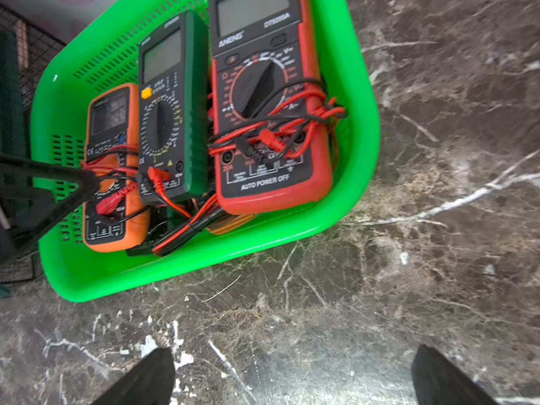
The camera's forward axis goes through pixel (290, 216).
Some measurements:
Prompt: With x right, y down, z forward as the camera axes, give the position of the orange multimeter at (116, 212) relative to the gripper's fingertips in inches.
Response: -7.3, -2.2, 6.7

